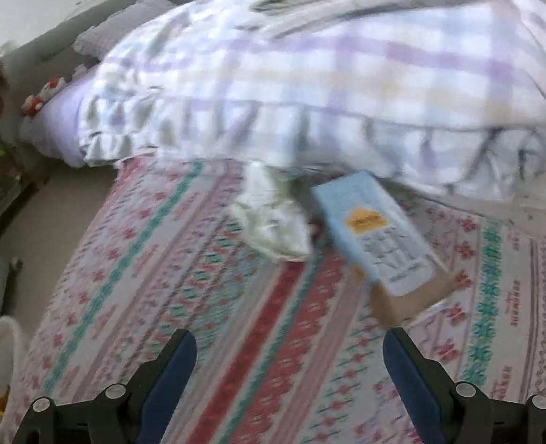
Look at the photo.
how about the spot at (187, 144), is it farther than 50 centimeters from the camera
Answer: No.
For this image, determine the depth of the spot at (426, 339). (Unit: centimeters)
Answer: Depth: 15.7 centimeters.
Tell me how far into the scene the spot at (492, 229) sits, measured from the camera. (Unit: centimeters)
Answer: Estimated at 19.4 centimeters.
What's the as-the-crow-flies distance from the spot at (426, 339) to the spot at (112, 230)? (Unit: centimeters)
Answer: Roughly 32.2 centimeters in a straight line.
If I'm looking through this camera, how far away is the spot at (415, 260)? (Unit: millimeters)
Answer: Depth: 158 millimeters.
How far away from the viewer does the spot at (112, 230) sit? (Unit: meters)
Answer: Maybe 0.295 meters.
